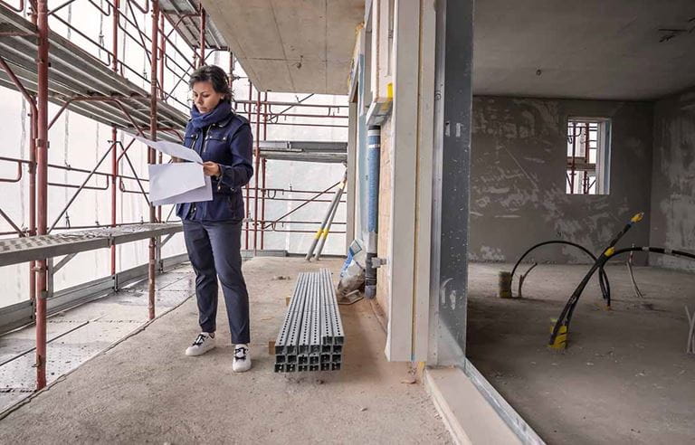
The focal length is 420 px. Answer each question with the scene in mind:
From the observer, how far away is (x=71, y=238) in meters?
2.48

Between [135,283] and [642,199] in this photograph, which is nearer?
[135,283]

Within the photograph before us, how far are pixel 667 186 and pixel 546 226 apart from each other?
2015 mm

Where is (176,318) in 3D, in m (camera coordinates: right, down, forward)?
(-1.09, 0.62, 2.71)

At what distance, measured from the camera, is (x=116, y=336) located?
377cm

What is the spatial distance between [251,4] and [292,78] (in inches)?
89.7

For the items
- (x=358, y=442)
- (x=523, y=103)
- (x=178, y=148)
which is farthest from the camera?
(x=523, y=103)

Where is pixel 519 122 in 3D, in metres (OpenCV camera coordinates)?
(2.87, -1.67, 7.04)

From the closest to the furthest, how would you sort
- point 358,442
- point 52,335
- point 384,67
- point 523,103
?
point 358,442, point 384,67, point 52,335, point 523,103

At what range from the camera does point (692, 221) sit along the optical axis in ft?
21.1

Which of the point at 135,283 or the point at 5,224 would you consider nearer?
the point at 5,224

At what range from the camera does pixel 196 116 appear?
196 centimetres

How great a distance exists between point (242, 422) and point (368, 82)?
2.83 metres

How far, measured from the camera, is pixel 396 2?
169 centimetres

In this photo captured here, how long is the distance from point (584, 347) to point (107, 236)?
2978 millimetres

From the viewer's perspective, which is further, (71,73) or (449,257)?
(71,73)

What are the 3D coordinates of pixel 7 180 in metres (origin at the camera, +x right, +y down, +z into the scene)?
(-2.85, -0.35, 3.55)

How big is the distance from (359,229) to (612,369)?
2.57m

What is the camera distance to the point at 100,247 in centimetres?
261

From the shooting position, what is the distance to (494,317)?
3170 millimetres

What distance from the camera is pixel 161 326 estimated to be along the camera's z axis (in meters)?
2.53

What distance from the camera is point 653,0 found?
3.71 m

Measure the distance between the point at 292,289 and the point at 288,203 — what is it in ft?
22.4
